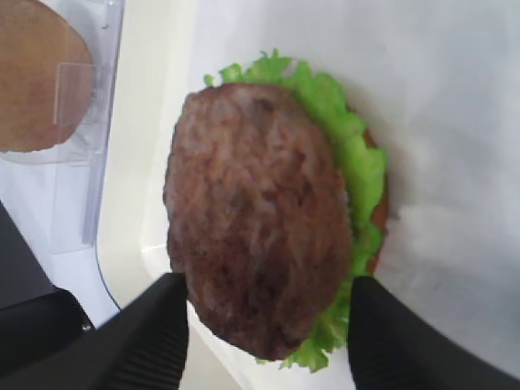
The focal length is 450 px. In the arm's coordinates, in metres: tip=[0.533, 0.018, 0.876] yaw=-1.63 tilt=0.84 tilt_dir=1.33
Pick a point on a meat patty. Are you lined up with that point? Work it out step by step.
Meat patty: pixel (260, 232)
Where the gripper would land, going straight down: (302, 285)
Error right in the image ≈ -0.016 m
Error up in the image ≈ 0.013 m
Image right, in the arm's axes = (cos(yaw), sin(yaw)) = (cos(-1.63), sin(-1.63)) = (-0.059, -0.998)
Image up, in the arm's axes = (-sin(yaw), cos(yaw)) = (0.998, -0.059)
Move = error right × image right + error up × image up = -0.016 × (-0.059, -0.998) + 0.013 × (0.998, -0.059) = (0.014, 0.015) m
New position = tip + move = (0.533, 0.018) + (0.014, 0.015) = (0.547, 0.033) m
Distance to move = √(0.014² + 0.015²) = 0.021 m
Lined up (within 0.02 m)? 0.021 ≥ 0.02, so no
